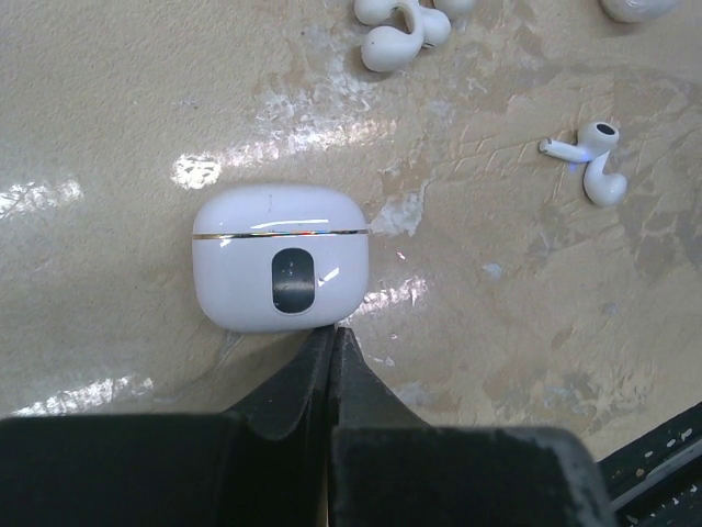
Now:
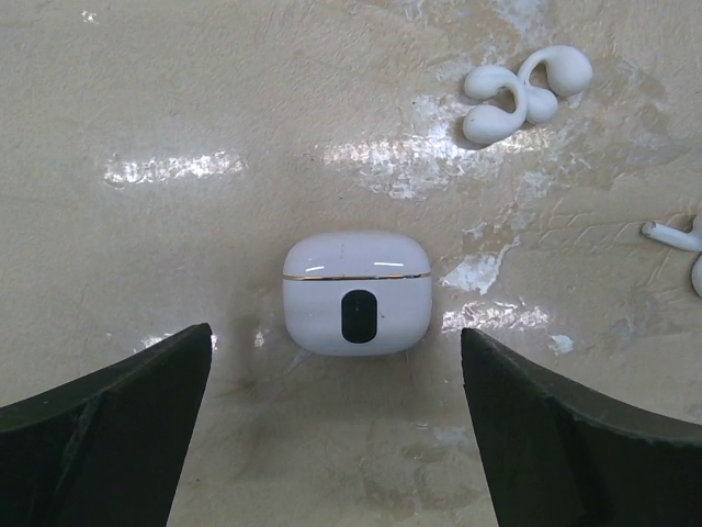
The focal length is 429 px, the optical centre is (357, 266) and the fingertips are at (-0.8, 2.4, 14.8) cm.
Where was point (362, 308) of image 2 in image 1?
[296, 270]
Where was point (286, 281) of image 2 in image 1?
[198, 242]
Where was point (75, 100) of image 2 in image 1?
out of view
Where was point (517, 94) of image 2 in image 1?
[411, 14]
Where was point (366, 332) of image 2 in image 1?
[303, 298]
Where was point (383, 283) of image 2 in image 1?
[319, 239]
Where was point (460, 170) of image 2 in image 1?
[365, 105]
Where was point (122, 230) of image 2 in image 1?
out of view
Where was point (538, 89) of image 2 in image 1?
[428, 9]
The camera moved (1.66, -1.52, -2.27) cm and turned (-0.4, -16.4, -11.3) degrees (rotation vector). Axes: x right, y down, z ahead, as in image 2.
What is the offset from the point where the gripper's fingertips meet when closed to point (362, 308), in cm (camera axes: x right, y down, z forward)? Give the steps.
Same point in image 1: (296, 270)
Lens distortion: small
Without the rotation = (296, 270) rotated by (0.4, 16.4, 11.3) degrees = (420, 267)
Disparity in x = 420 - 362 = 58 px
Pixels from centre = 420 - 357 = 63 px
Depth = (focal length * move right - pixels from centre * move ahead) / disparity = (429 * 1.66 - 63 * (-2.27)) / 58 = (712.14 - (-143.01)) / 58 = 855.15 / 58 = 14.7 cm
Right of the camera = (x - centre x) * depth / focal length = (362 - 357) * 14.7 / 429 = 0.2 cm
Down from the camera = (y - centre y) * depth / focal length = (308 - 266) * 14.7 / 429 = 1.4 cm
Offset = (right, down, depth) - fingertips = (0.2, 1.4, 14.7) - (-0.8, 2.4, 14.8) = (1.0, -1.0, -0.1) cm
Between the fingers? maybe
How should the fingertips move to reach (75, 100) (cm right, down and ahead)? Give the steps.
Same point in image 1: out of view, so can't triangulate
Estimated depth ≈ 15.6 cm
Right of the camera ≈ -10.4 cm
Down from the camera ≈ -6.1 cm
Offset = (right, down, depth) - fingertips = (-10.4, -6.1, 15.6) - (-0.8, 2.4, 14.8) = (-9.6, -8.5, 0.8) cm
Between the fingers? no
